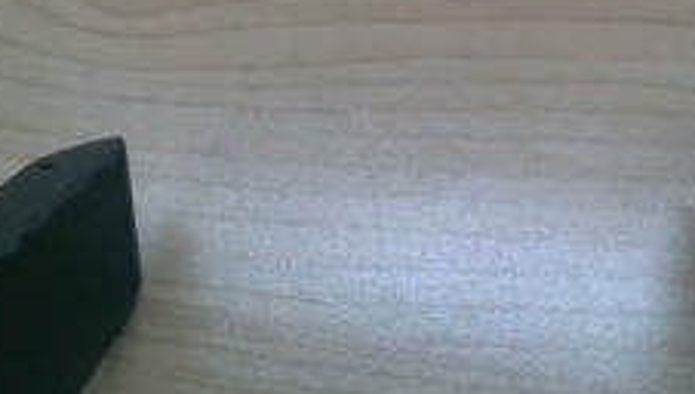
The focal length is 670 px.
Q1. Pixel <146, 69>: more than 6 cm from the lens or not?
A1. yes

Q2. From the camera's viewpoint, is pixel <456, 392> closer in than pixel <576, 10>?
A2. yes

Q3. how far away is pixel <379, 161> from the camera in this shot
A3. 10.8 cm

Q4. Hey, which is nearer the camera, pixel <668, 361> or pixel <601, 10>?
A4. pixel <668, 361>

Q5. What is the distance between the camera and pixel <266, 330>?
A5. 9.9 cm

Q6. Could you work out the distance between pixel <146, 69> and pixel <668, 361>?
A6. 9.5 cm

